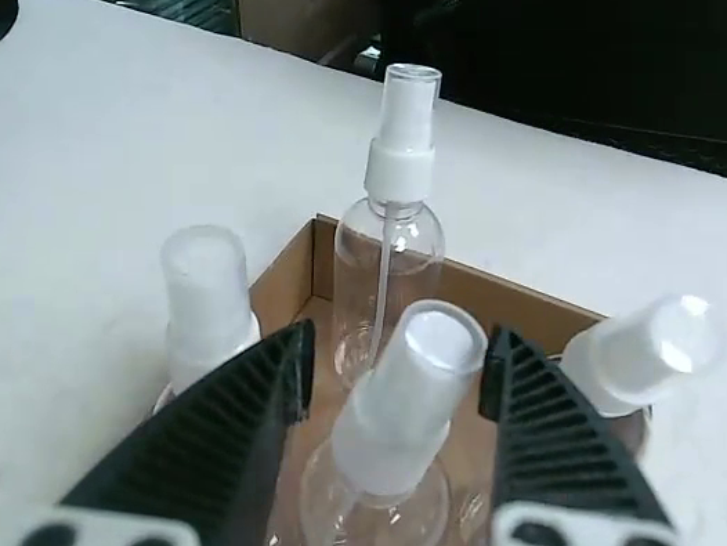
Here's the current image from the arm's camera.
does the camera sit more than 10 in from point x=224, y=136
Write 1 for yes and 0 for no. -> 1
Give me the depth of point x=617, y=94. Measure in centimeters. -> roughly 55.6 cm
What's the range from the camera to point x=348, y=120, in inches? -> roughly 17.9 in
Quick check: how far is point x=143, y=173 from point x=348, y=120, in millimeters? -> roughly 150 mm
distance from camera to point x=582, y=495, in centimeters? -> roughly 8.5 cm
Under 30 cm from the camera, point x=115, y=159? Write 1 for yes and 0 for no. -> 0
